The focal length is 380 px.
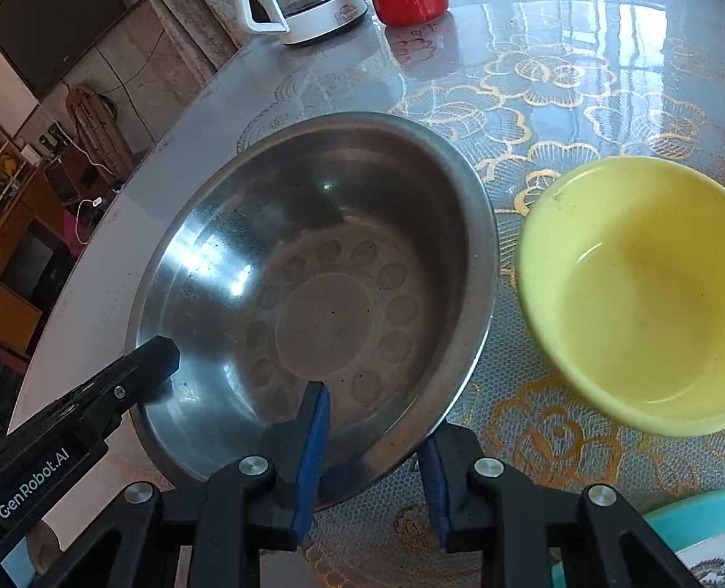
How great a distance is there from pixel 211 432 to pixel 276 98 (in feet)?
1.157

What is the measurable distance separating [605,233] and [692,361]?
70mm

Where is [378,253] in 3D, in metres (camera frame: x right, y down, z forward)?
(0.007, -0.018, 0.174)

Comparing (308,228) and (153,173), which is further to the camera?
(153,173)

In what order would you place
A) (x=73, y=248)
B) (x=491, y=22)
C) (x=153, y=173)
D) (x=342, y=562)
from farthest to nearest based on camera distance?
1. (x=73, y=248)
2. (x=153, y=173)
3. (x=491, y=22)
4. (x=342, y=562)

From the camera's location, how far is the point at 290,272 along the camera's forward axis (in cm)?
19.2

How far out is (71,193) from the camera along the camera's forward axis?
64.88 inches

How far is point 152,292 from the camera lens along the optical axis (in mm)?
173

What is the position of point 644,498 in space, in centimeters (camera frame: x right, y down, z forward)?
(10.5, 7.7, 9.8)

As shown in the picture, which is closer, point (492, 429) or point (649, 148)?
point (492, 429)

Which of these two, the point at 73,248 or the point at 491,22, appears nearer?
the point at 491,22

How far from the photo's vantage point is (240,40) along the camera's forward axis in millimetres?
768

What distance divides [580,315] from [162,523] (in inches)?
6.27

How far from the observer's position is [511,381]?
0.472 feet

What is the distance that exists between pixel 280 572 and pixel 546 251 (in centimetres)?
17.4

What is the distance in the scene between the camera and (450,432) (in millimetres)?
93

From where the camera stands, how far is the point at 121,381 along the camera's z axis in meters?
0.129

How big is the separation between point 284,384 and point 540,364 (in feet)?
0.366

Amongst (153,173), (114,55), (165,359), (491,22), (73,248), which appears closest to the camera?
(165,359)

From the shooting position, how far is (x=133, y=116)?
1316mm

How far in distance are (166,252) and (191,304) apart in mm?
31

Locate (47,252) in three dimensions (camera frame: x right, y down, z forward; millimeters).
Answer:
(-2447, -311, 2210)

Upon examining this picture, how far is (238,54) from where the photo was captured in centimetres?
56.1
